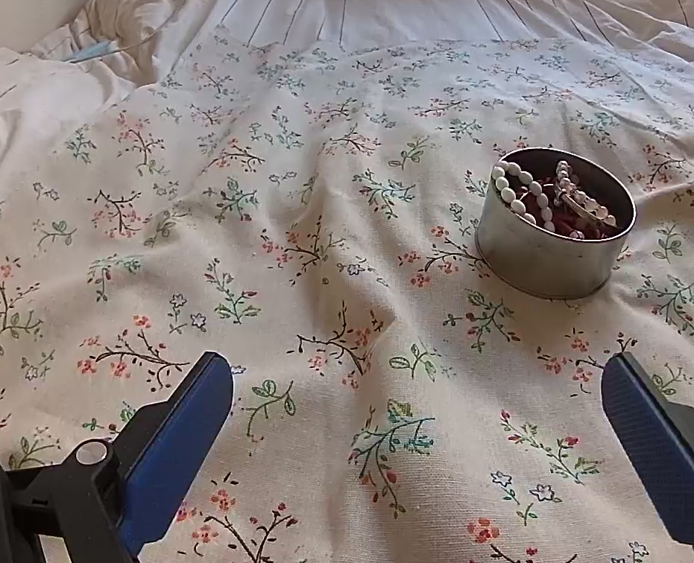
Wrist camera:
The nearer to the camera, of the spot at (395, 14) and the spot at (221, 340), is the spot at (221, 340).
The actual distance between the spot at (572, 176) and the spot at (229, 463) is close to 28.2 cm.
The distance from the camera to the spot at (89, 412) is 19.5 cm.
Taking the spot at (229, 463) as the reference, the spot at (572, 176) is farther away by 9.3 cm.
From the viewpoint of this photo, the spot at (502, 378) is 22.6 cm away.
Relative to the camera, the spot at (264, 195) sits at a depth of 35.9 cm.
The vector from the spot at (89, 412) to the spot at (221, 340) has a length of 9.1 cm.
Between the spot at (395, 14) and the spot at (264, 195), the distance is 50.6 cm.
